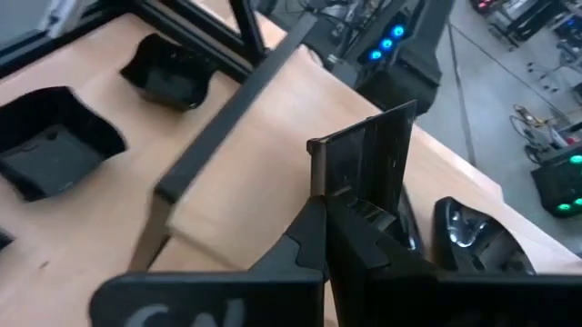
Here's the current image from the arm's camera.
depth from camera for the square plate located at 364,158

0.125 metres

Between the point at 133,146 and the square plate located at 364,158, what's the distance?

0.253 metres

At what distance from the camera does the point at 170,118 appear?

0.331 metres

